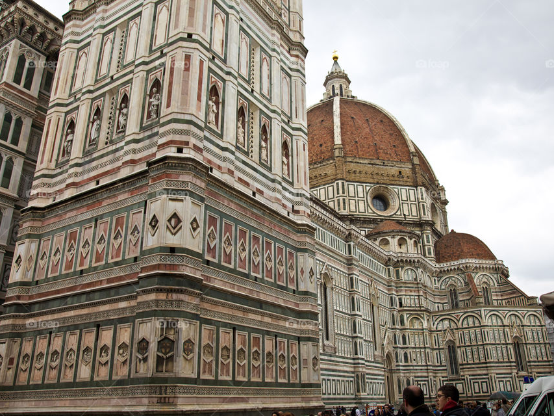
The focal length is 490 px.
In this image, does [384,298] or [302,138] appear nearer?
[302,138]

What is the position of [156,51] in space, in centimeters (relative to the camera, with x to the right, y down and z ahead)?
(-370, -481, 1499)

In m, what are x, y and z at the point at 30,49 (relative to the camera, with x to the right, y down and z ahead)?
(-10.62, -6.84, 21.21)

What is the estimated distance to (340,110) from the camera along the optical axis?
74.1m

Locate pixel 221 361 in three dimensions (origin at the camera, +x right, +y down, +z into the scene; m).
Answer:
(-1.42, 3.95, 12.59)

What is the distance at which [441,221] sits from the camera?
74.0 meters

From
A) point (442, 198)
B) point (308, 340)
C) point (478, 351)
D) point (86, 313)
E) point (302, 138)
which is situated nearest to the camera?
point (86, 313)

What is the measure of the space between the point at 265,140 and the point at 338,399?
29.7 meters

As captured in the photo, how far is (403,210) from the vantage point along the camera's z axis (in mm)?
64389

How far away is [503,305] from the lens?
55.3 m

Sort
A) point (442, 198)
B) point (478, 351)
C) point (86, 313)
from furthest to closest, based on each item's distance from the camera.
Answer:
1. point (442, 198)
2. point (478, 351)
3. point (86, 313)

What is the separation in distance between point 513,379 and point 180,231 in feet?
163

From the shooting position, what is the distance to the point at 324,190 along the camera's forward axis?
216ft

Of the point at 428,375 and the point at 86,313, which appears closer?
the point at 86,313

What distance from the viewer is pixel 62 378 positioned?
12.9 m

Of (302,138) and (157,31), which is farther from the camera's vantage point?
(302,138)

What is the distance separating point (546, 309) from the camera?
21.9 ft

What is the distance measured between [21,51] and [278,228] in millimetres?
13980

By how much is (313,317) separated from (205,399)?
5.59 meters

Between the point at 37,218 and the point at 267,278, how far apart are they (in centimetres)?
763

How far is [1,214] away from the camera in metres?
19.1

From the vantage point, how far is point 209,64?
48.8 feet

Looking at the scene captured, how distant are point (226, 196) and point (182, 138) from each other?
6.98ft
